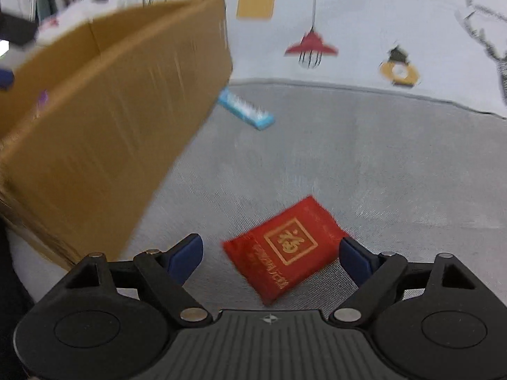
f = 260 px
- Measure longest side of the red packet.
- 73 mm
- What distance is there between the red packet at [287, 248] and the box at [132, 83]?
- 160 mm
